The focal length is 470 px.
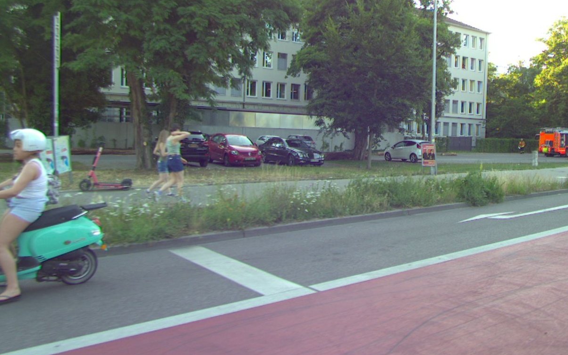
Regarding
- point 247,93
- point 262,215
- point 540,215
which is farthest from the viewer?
point 247,93

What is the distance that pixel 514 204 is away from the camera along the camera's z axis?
11.4m

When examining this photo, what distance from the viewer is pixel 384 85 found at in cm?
2096

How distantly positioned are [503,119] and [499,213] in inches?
2351

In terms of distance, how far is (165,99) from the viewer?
59.2 feet

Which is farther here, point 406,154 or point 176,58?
point 406,154

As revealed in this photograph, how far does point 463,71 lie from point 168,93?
2298 inches

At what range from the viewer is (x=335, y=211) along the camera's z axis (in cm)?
960

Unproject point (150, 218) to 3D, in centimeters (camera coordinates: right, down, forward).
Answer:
(-214, 63, 795)

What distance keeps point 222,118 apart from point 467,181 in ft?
97.5

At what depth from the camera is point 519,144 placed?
59.0 m

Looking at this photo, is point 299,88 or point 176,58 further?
point 299,88

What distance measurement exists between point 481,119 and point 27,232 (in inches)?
2645

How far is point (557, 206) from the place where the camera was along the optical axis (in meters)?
11.1

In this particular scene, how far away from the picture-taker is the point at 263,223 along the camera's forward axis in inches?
337

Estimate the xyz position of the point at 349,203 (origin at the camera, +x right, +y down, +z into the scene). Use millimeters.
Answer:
(1436, 548, 10116)

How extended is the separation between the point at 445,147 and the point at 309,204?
46622mm

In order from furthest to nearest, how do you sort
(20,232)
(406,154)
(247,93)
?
(247,93)
(406,154)
(20,232)

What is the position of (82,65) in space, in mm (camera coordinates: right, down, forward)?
(-6419, -3471, 15634)

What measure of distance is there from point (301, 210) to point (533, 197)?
308 inches

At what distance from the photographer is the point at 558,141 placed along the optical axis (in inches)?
1902

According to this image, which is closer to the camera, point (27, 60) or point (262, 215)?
point (262, 215)

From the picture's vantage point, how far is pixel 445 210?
1076cm
